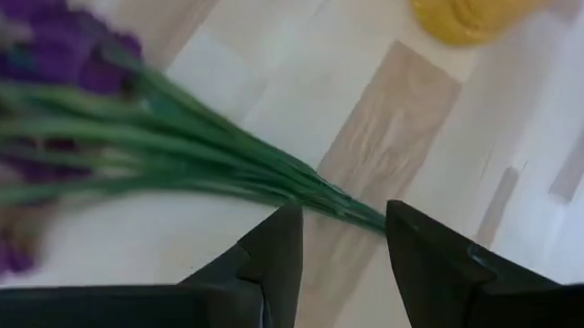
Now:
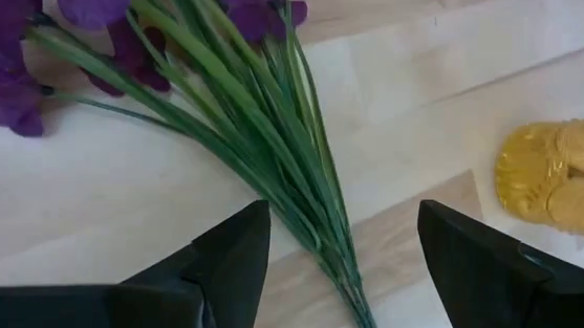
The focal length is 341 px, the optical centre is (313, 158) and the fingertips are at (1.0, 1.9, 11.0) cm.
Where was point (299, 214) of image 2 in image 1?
[265, 187]
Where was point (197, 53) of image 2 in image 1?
[95, 135]
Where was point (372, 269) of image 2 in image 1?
[368, 186]
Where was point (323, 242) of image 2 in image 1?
[301, 194]
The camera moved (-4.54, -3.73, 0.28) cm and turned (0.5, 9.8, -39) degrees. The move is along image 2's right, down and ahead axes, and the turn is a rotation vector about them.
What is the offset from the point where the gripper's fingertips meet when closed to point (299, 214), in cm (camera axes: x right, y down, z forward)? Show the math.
Match in image 1: (265, 187)
Lens distortion: small
With the camera's turn undone = (265, 187) rotated by (-0.5, -9.8, 39) degrees = (199, 133)
Shift in x = 199 - 299 = -100 px
Pixels from centre = 199 - 313 = -114 px
Depth = (focal length * move right - pixels from centre * move ahead) / shift = (341 * (-4.54) - (-114) * 0.28) / (-100) = (-1548.14 - (-31.92)) / (-100) = -1516.22 / (-100) = 15.2 cm
Right of the camera = (x - centre x) * depth / focal length = (299 - 313) * 15.2 / 341 = -0.6 cm
Down from the camera = (y - centre y) * depth / focal length = (214 - 158) * 15.2 / 341 = 2.5 cm
From the fingertips = (right, down, depth) - fingertips = (-0.6, 2.5, 15.2) - (1.0, 1.9, 11.0) = (-1.6, 0.6, 4.2) cm
Between the fingers? no
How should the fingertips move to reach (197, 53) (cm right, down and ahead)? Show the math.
Match in image 1: (95, 135)
Lens distortion: small
With the camera's turn undone = (95, 135) rotated by (-0.5, -9.8, 39) degrees = (81, -34)
Shift in x = 81 - 197 = -116 px
Pixels from centre = 81 - 313 = -232 px
Depth = (focal length * move right - pixels from centre * move ahead) / shift = (341 * (-4.54) - (-232) * 0.28) / (-116) = (-1548.14 - (-64.96)) / (-116) = -1483.18 / (-116) = 12.8 cm
Right of the camera = (x - centre x) * depth / focal length = (197 - 313) * 12.8 / 341 = -4.4 cm
Down from the camera = (y - centre y) * depth / focal length = (53 - 158) * 12.8 / 341 = -3.9 cm
From the fingertips = (right, down, depth) - fingertips = (-4.4, -3.9, 12.8) - (1.0, 1.9, 11.0) = (-5.4, -5.8, 1.8) cm
Between the fingers? no
